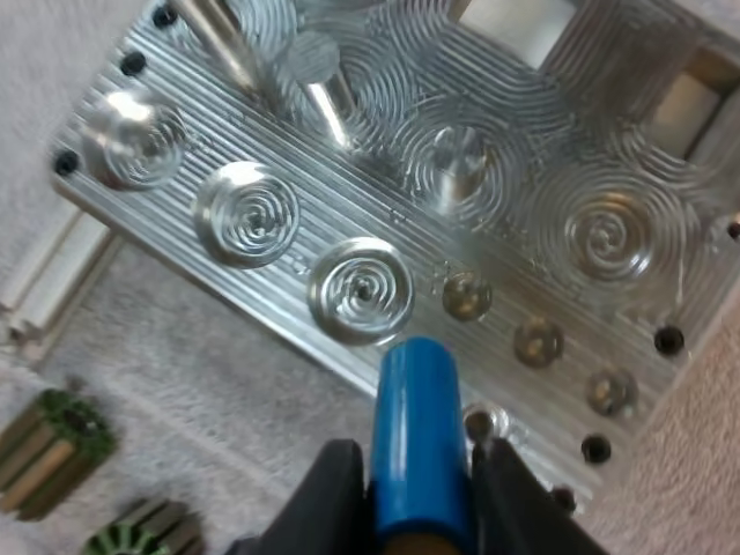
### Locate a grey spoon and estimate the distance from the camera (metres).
Not in view.

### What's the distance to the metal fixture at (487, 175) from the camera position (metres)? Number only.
0.269

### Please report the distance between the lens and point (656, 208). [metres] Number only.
0.260

